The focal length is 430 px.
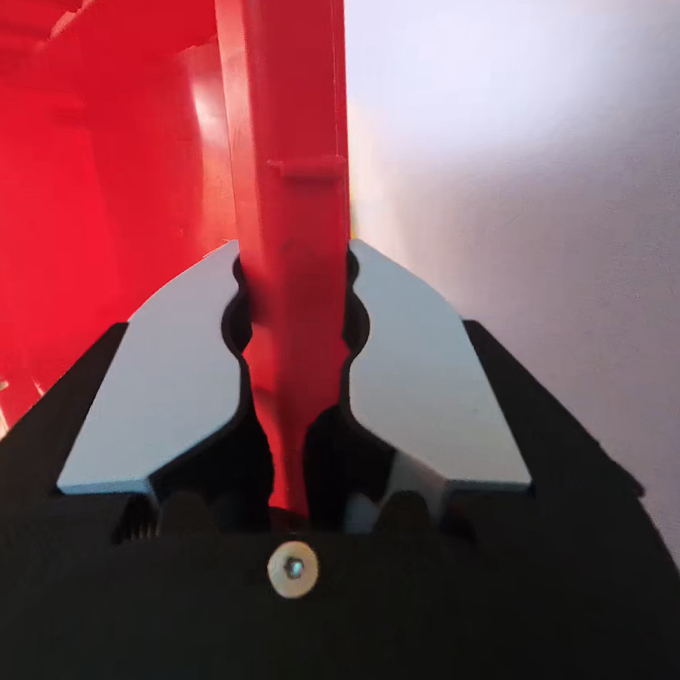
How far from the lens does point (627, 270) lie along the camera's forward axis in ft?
0.505

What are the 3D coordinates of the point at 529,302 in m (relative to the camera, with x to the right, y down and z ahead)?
(0.088, -0.020, 0.211)

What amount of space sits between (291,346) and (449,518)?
5.6 centimetres

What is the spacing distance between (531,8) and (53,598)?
0.742 feet

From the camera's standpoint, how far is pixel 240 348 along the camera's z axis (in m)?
0.103

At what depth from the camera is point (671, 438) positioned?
0.510 feet

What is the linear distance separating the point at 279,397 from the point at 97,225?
0.864ft

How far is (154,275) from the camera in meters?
0.268

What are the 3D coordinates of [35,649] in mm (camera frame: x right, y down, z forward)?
(-31, 31, 46)

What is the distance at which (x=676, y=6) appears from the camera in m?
0.115

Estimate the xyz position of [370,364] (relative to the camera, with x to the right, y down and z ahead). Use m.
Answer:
(0.005, 0.004, 0.085)

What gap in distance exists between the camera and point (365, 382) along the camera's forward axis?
0.081 meters

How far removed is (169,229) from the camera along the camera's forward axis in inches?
9.34

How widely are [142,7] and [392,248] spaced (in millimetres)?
282

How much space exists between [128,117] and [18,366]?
19.7 centimetres

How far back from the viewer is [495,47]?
188mm

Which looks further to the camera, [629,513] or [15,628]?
[629,513]

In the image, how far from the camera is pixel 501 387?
83 mm

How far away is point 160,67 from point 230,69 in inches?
5.33
